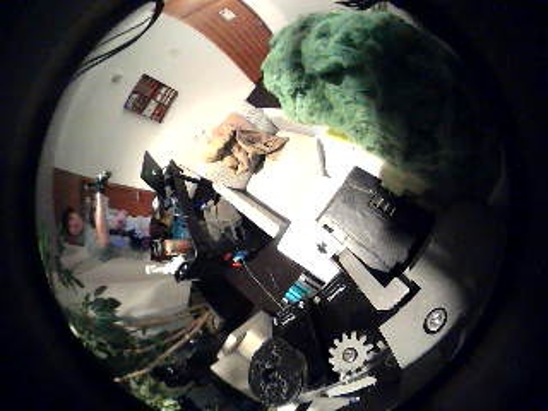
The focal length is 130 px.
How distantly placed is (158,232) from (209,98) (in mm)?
2157

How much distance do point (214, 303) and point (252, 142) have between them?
4.992 ft

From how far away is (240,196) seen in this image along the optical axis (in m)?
0.927

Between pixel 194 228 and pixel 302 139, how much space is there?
0.933 m

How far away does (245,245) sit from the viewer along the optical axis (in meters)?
0.952

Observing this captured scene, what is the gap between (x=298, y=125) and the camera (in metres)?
0.784

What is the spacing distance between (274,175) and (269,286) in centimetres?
110.8

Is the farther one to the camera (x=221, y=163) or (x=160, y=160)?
(x=160, y=160)

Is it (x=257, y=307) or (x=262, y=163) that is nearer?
(x=262, y=163)

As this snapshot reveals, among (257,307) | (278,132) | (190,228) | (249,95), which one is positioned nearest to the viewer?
(190,228)

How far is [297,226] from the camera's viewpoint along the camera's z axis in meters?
0.463

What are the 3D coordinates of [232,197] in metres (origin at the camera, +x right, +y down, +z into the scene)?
(-0.282, -0.032, 0.895)

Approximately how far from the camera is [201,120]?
1.777m

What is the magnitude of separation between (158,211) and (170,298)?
1502 mm

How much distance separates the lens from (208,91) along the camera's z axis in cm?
154.9

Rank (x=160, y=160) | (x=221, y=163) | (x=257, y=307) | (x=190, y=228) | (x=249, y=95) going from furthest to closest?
(x=249, y=95), (x=160, y=160), (x=257, y=307), (x=221, y=163), (x=190, y=228)

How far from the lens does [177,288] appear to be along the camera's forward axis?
1.467 meters

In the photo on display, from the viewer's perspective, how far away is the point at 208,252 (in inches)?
25.78

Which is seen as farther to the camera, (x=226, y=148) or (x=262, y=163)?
(x=262, y=163)

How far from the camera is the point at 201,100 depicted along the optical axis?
1.564 meters

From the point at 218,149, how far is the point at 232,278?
1490 mm

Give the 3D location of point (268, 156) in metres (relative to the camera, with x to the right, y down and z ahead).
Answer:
(-0.029, -0.360, 0.982)

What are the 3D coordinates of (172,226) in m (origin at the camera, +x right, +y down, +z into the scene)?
(-0.722, 0.179, 0.780)
